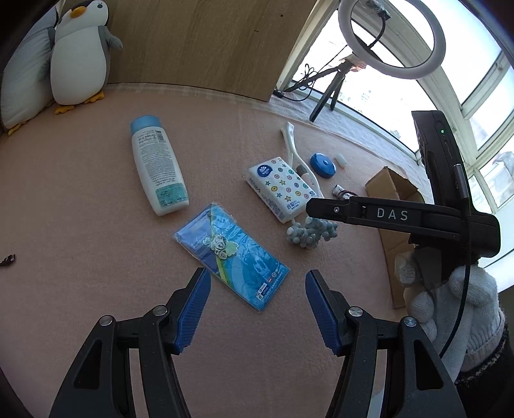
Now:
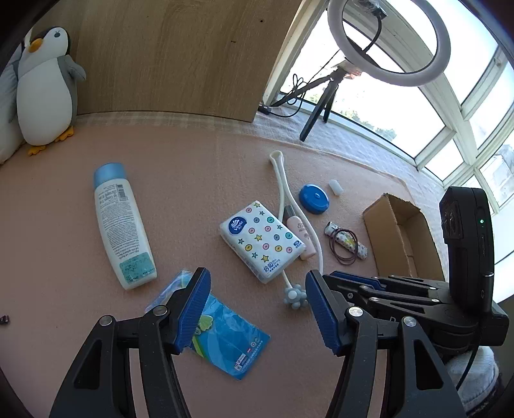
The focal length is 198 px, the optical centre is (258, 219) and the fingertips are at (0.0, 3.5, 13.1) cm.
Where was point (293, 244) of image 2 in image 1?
[309, 192]
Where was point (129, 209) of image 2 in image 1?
[167, 149]
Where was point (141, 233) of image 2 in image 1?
[177, 169]
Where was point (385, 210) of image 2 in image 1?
[385, 180]
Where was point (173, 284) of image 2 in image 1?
[203, 215]
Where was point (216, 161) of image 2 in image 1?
[239, 127]
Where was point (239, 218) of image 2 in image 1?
[266, 166]
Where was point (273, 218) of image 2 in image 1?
[292, 171]
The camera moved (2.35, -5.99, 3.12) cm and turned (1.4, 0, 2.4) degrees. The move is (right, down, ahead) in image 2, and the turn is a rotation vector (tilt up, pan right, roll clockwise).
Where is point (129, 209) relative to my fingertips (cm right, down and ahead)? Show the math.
Same point in image 1: (167, 149)
Lens distortion: too large to triangulate
Depth ~ 16.9 cm
Right of the camera ~ -13.0 cm
Down from the camera ~ -1.0 cm
Offset = (right, down, depth) - fingertips = (-13.0, -1.0, 16.9) - (0.0, 3.5, 13.1) = (-13.0, -4.5, 3.8) cm
Would the fingertips close on that exact spot? no
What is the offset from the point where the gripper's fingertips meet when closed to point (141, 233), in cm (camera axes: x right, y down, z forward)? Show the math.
Same point in image 1: (177, 169)
Lens distortion: too large to triangulate
Depth ~ 16.6 cm
Right of the camera ~ -11.2 cm
Down from the camera ~ 1.4 cm
Offset = (right, down, depth) - fingertips = (-11.2, 1.4, 16.6) - (0.0, 3.5, 13.1) = (-11.2, -2.1, 3.5) cm
Would the fingertips close on that exact spot? no
